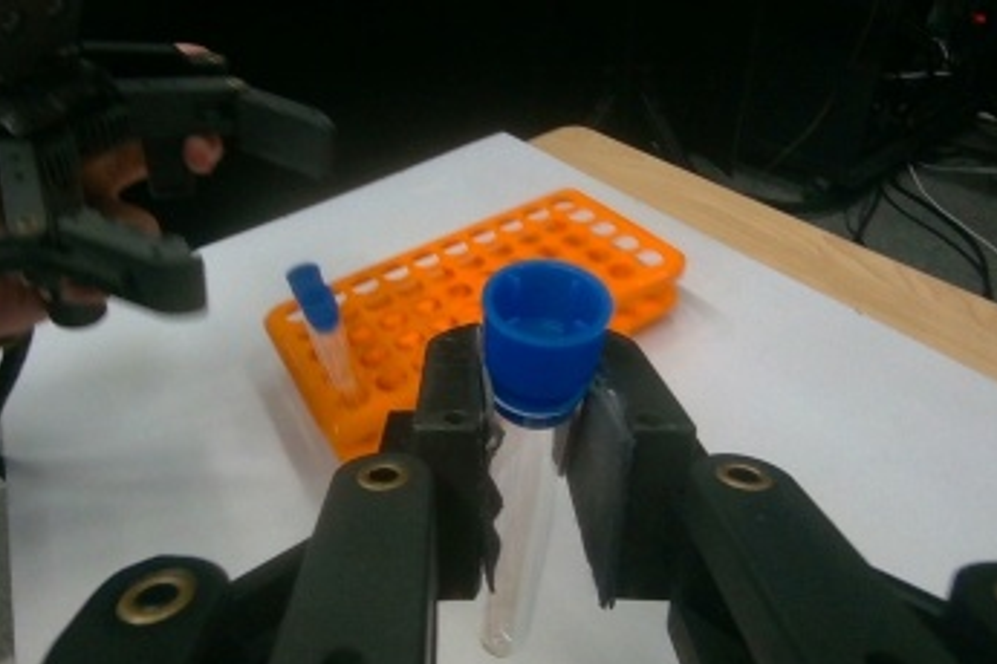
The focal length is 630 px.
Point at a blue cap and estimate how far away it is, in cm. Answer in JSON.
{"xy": [547, 307], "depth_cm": 8.2}
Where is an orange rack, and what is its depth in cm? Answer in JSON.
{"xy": [411, 295], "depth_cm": 39.1}
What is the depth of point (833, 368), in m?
0.368
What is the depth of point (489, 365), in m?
0.082
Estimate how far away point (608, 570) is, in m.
0.081
